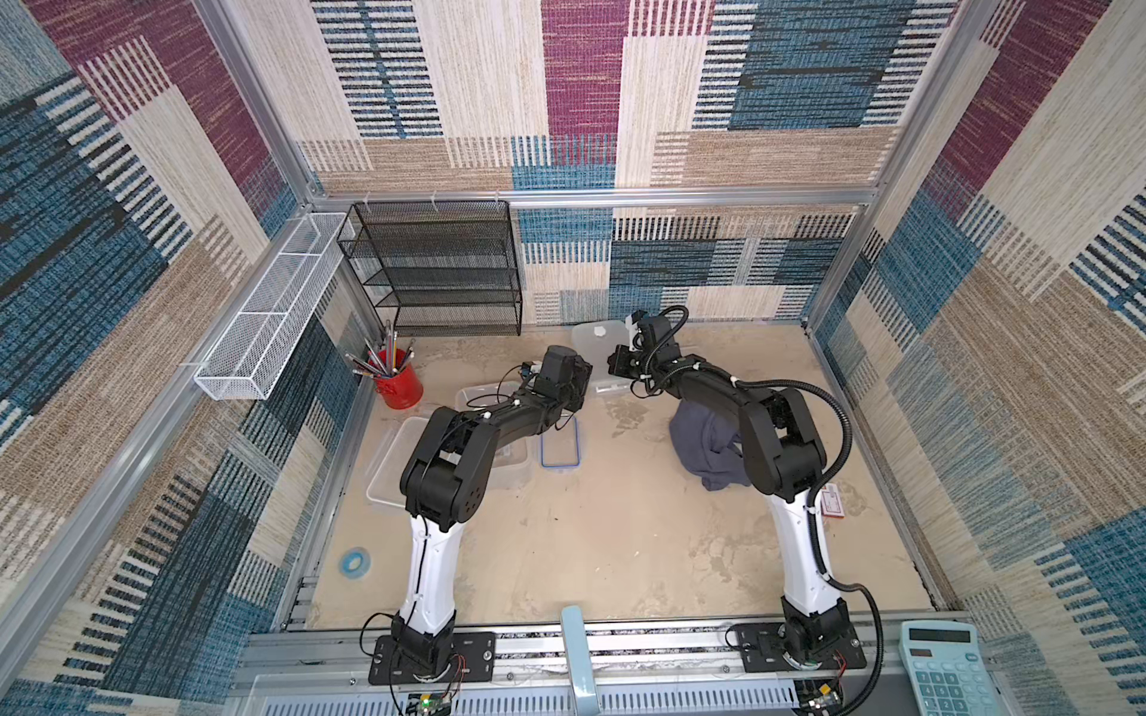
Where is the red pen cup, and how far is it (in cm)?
(400, 384), 101.2 cm
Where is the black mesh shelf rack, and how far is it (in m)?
(439, 263), 1.104 m
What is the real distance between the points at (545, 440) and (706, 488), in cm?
35.6
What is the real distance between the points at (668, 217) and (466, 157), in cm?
45.1
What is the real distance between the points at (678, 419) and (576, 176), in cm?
57.0
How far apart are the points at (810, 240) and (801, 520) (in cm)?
72.7
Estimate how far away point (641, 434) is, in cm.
102.1
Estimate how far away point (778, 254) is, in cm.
110.5
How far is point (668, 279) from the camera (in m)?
1.16
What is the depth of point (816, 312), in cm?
121.5
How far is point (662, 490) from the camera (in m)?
0.94
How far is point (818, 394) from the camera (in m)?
0.56
